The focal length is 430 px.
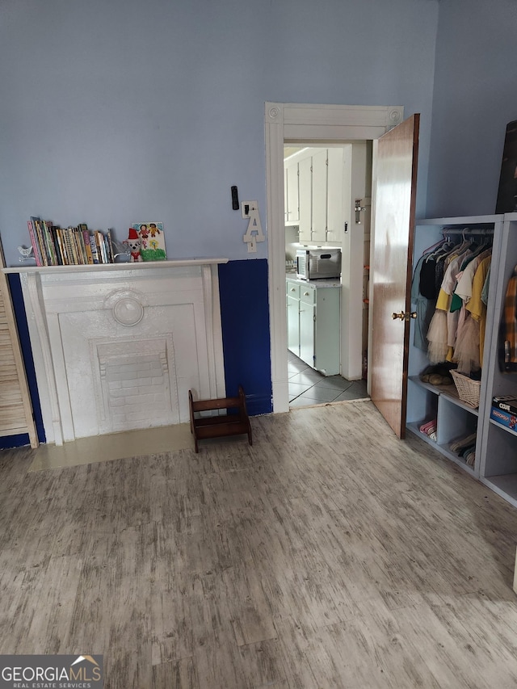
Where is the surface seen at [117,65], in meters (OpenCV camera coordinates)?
(-0.91, -1.81, 2.79)

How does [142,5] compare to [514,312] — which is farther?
[142,5]

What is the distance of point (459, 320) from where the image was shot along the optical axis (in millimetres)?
2639

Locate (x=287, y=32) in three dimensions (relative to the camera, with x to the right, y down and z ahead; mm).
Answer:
(196, -2128, 2953)

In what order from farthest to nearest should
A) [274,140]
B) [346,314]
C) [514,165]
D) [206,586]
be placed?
[346,314], [274,140], [514,165], [206,586]

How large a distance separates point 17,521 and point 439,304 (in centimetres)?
275

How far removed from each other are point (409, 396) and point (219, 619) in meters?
2.15

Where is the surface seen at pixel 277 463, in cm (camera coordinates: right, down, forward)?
(13, 78, 285)

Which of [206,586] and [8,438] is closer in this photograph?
[206,586]

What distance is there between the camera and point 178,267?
3.13 metres

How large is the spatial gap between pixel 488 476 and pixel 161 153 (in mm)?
2920

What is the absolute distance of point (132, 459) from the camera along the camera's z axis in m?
2.96

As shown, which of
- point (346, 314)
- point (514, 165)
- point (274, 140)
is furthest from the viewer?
point (346, 314)

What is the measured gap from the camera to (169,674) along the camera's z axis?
1.50m

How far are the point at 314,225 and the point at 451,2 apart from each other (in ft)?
7.48

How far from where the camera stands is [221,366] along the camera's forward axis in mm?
3389

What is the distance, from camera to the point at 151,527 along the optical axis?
227cm

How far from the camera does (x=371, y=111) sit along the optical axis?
3.21m

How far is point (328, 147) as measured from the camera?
4.10 metres

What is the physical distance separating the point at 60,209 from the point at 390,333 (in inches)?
95.3

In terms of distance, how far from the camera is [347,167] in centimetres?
393

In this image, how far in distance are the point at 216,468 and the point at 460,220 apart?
6.94ft
